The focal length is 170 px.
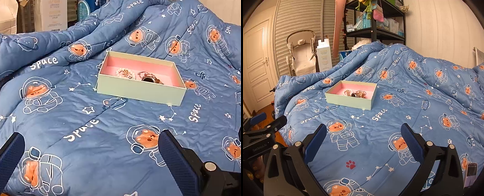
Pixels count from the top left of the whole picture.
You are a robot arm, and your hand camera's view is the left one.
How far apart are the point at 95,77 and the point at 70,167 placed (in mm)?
261

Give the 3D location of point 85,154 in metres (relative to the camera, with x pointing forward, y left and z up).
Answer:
(0.227, 0.047, -0.082)

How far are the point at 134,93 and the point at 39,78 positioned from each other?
0.693 feet

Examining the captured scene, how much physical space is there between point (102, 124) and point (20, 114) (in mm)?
152

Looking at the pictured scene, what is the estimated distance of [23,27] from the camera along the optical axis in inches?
44.22

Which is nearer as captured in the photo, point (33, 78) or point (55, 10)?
point (33, 78)

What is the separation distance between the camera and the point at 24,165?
0.715ft

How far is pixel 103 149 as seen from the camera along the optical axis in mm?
243

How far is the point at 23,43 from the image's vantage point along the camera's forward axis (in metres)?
0.325

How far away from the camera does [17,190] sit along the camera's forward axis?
20.8 centimetres

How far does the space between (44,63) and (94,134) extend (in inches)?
9.27

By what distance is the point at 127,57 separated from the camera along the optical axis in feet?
1.563

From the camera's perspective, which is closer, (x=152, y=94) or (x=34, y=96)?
(x=34, y=96)

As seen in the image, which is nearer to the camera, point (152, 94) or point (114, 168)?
point (114, 168)

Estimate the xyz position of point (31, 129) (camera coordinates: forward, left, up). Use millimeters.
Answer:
(245, 144, -54)

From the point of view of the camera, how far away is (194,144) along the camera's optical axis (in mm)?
282

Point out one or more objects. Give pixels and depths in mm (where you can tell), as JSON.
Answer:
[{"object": "pale green box", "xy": [140, 92], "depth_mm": 364}, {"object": "white carton", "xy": [52, 1], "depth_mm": 564}, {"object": "blue space-print quilt", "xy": [92, 119], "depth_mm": 299}, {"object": "pearl bracelet", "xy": [125, 73]}]

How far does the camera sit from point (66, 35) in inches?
17.64
